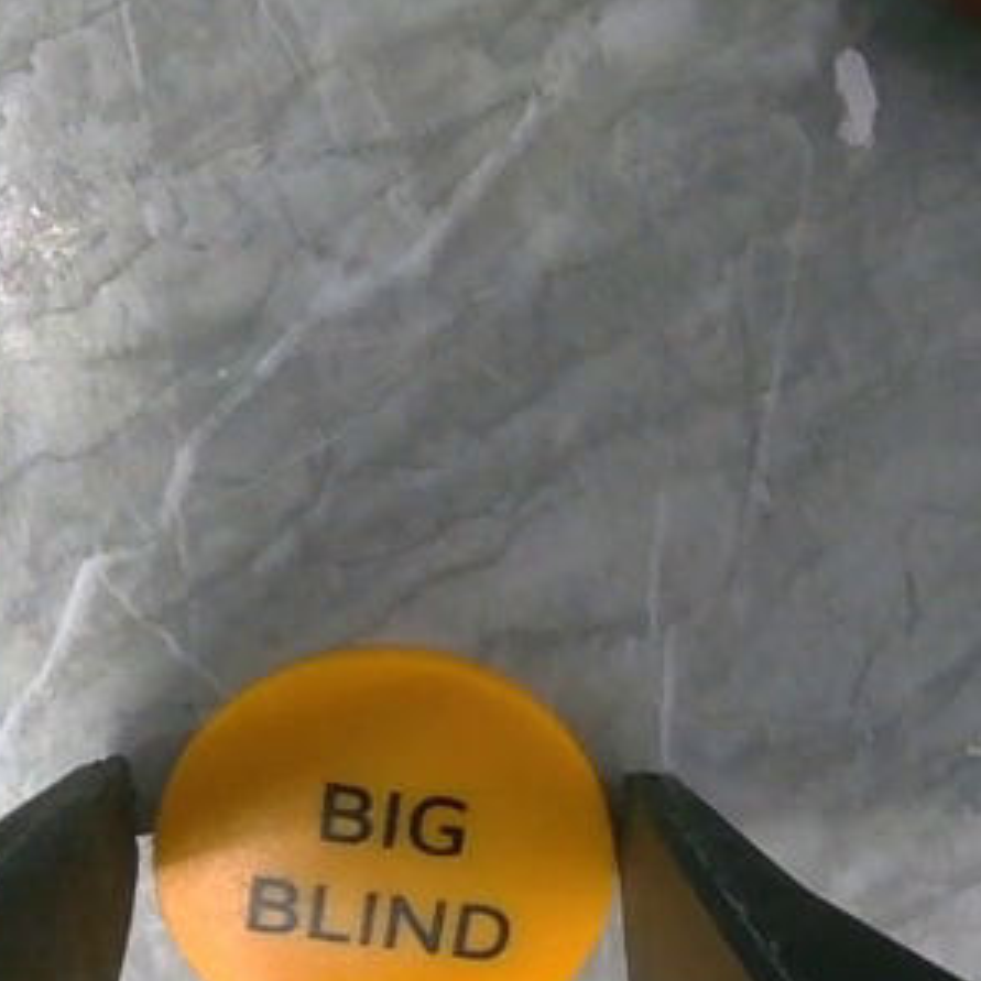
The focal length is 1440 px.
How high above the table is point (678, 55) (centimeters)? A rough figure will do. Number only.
0
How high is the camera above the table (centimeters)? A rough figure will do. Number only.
14
